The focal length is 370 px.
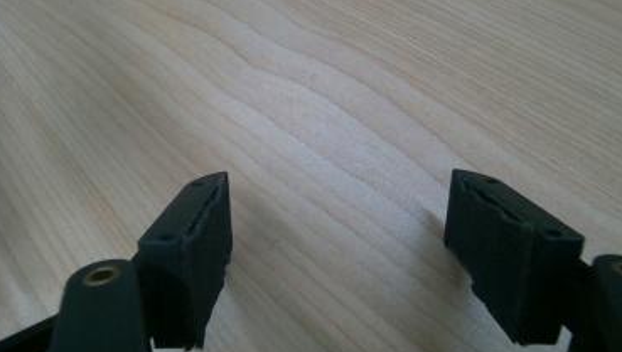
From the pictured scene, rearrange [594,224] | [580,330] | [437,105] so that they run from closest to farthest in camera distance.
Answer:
[580,330], [594,224], [437,105]

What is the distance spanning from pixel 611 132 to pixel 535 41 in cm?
4.4

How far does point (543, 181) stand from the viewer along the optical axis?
0.373 feet

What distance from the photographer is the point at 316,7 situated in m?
0.152

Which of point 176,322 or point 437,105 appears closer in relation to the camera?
point 176,322

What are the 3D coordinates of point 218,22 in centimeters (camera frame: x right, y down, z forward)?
(-3.9, -6.4, 15.1)

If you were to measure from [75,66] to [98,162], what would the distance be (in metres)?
0.049

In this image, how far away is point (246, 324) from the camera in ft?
0.322

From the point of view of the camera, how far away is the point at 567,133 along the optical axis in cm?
12.1

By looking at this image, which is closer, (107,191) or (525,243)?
(525,243)

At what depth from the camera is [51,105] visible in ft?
0.440

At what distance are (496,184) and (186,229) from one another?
0.066 metres

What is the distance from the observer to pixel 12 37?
151 mm

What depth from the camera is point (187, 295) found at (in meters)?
0.065

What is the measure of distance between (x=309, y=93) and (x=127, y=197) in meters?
0.071

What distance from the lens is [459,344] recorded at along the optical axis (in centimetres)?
9.4

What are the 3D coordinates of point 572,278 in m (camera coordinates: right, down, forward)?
(0.045, 0.018, 0.064)

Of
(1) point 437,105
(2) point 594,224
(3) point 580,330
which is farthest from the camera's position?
(1) point 437,105

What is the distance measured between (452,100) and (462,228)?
0.200 feet

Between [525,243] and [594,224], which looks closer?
[525,243]

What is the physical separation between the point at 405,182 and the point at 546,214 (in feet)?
0.162

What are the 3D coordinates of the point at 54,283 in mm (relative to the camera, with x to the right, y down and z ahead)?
(-74, 31, 105)

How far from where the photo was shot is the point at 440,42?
0.141m
